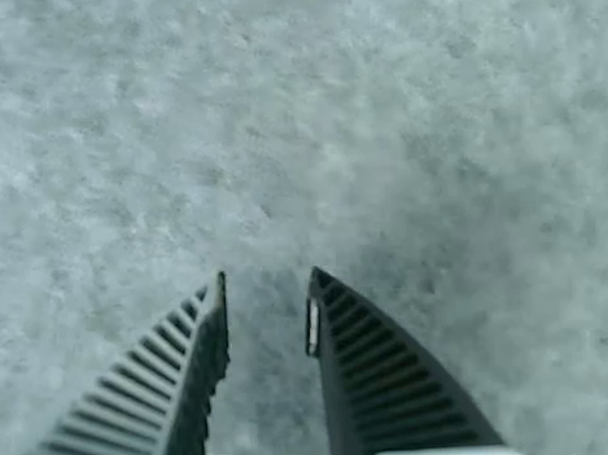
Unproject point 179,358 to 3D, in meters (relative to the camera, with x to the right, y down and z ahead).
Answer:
(-0.022, 0.023, 0.101)

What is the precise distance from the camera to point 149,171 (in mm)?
147

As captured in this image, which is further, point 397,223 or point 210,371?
point 397,223

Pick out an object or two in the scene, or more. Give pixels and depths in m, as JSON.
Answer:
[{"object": "table", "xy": [296, 57], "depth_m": 0.155}]

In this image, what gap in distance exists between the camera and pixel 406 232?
0.161 m

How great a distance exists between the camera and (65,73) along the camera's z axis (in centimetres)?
14.3

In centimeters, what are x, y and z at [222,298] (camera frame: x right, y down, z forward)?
(-1.7, 1.5, 12.0)

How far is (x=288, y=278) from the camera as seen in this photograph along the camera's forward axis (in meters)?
0.154

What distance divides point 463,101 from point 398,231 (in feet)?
0.135

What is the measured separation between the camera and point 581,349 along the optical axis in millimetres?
171

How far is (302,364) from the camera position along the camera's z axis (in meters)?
0.154

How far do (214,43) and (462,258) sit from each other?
0.089 meters

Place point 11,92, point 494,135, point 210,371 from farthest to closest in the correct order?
point 494,135 → point 11,92 → point 210,371

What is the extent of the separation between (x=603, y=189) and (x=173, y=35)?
12.9cm

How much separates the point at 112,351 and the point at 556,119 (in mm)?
138

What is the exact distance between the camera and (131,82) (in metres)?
0.147

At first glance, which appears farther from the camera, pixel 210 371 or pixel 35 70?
pixel 35 70

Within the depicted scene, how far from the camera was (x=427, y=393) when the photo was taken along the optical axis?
0.093 meters
